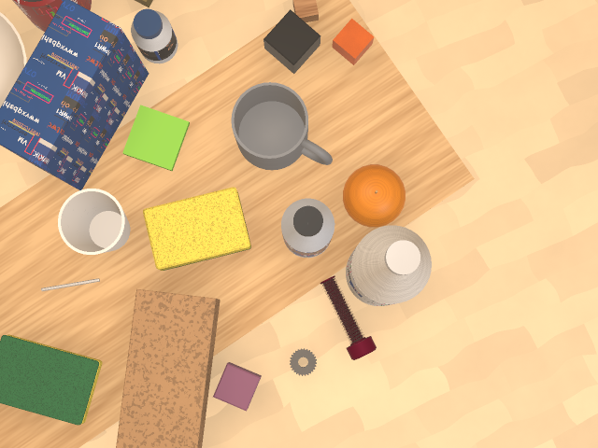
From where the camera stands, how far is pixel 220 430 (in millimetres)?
1245

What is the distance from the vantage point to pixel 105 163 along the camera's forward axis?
1.271 metres

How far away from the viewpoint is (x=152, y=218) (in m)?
1.228

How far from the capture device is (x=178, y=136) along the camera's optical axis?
1.264 m

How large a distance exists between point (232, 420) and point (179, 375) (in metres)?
0.099

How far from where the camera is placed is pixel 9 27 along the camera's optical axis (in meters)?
1.251

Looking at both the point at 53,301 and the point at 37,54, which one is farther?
the point at 53,301

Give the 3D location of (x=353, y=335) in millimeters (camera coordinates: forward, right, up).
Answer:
(1229, 61, -124)

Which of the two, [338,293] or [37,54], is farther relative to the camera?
[338,293]

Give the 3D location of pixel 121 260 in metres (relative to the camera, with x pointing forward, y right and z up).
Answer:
(1.261, -0.202, -0.042)

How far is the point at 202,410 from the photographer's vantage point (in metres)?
1.186

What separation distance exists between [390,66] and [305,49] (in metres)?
0.109

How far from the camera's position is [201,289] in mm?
1258

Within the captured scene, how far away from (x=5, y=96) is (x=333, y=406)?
0.513 meters

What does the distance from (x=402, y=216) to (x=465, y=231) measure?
0.074 metres

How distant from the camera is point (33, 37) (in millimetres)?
1285
